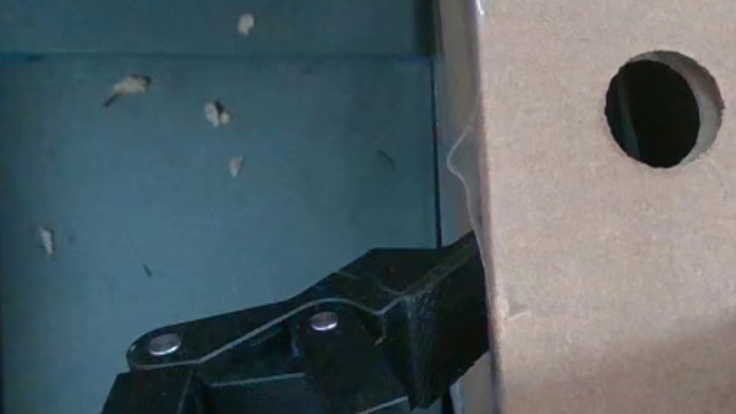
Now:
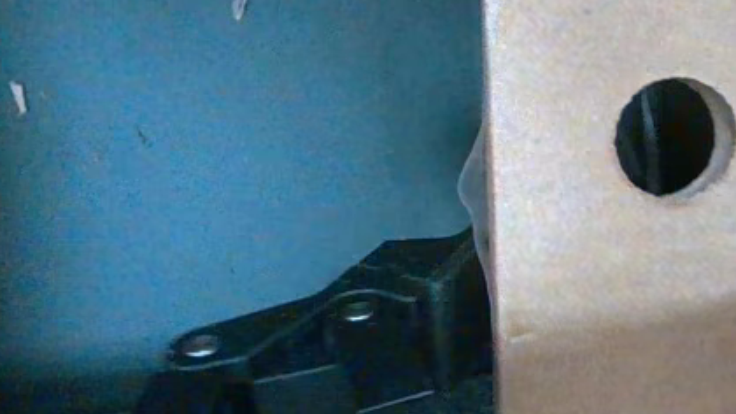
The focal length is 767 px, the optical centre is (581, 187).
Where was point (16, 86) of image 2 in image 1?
[45, 232]
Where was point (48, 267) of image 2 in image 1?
[60, 383]
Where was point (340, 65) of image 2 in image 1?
[317, 211]
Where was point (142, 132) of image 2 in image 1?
[149, 268]
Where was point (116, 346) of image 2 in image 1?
out of view
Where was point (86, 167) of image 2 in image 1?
[99, 298]
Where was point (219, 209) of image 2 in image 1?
hidden
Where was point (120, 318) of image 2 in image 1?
out of view
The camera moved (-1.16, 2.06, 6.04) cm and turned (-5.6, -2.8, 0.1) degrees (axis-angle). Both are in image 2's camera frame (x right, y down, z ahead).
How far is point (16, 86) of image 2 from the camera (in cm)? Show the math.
Match in image 1: (45, 232)
Lens distortion: too large to triangulate
Depth: about 24.0 cm
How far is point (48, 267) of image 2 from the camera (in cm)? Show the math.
Match in image 1: (60, 383)
Lens distortion: small
With the camera's turn undone = (60, 383) rotated by (5.6, 2.8, -0.1) degrees = (123, 301)
Parallax in x = 123 - 48 = 75 px
Pixels from centre = 123 - 581 = -458 px
Depth = (focal length * move right - pixels from centre * move ahead) / parallax = (767 * (-1.16) - (-458) * 6.04) / 75 = (-889.72 - (-2766.32)) / 75 = 1876.6 / 75 = 25.0 cm
